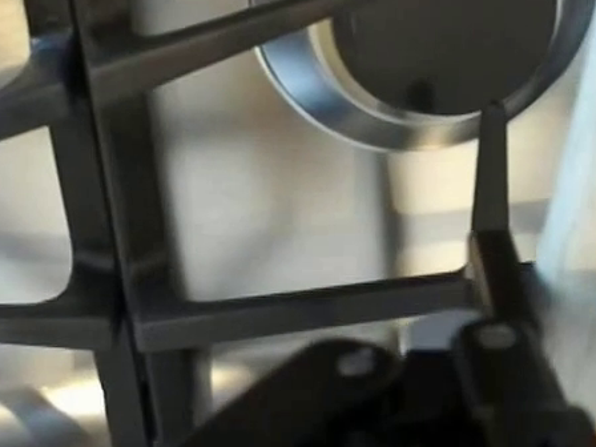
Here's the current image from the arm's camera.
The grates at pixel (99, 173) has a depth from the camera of 28.2 cm.
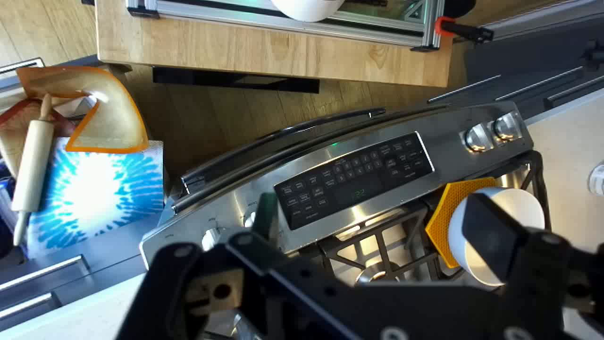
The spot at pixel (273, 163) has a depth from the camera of 64.0 cm.
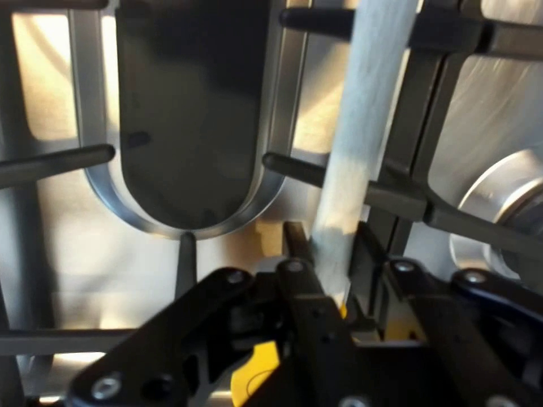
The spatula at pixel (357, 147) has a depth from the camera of 13.7 cm.
